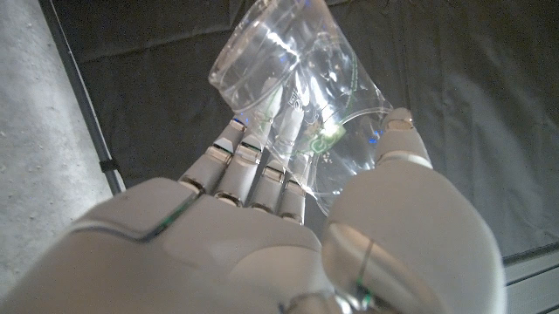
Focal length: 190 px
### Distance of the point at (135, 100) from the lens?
46.2 cm

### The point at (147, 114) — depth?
46.8 cm

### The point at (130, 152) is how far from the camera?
47.6 cm

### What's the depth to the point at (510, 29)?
53.0 cm

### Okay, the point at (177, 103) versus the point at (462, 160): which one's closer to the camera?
the point at (177, 103)

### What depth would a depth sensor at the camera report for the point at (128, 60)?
45.1 cm

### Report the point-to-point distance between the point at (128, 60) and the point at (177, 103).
13.6 cm

